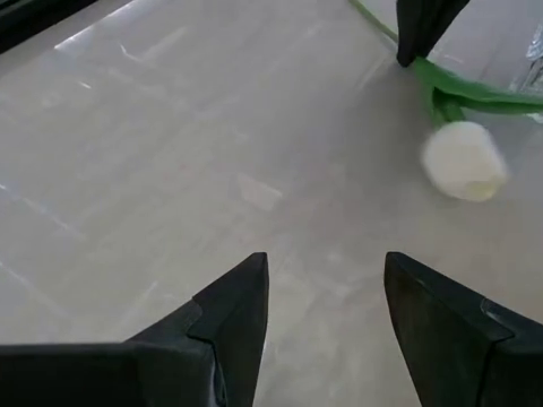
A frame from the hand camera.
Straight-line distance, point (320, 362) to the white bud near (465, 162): 12.9 cm.
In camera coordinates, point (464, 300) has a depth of 7.1 cm.
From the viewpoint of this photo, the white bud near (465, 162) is 19.2 cm away.
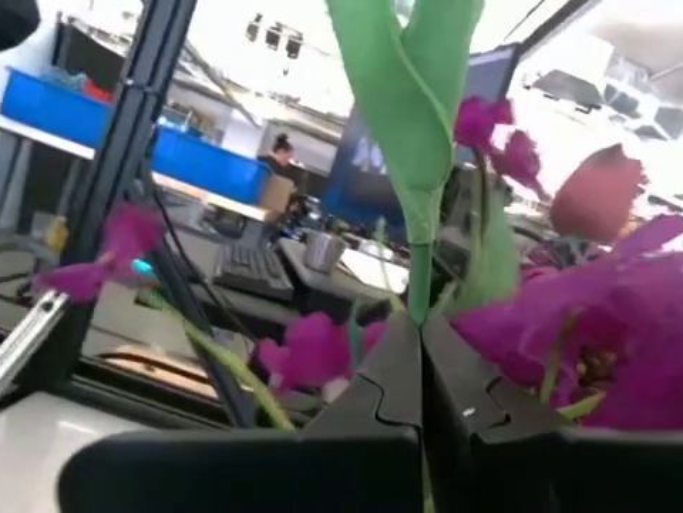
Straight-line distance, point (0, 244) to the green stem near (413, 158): 309.2 cm.
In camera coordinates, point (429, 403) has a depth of 8.6 cm.
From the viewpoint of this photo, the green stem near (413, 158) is 10.2 cm away.
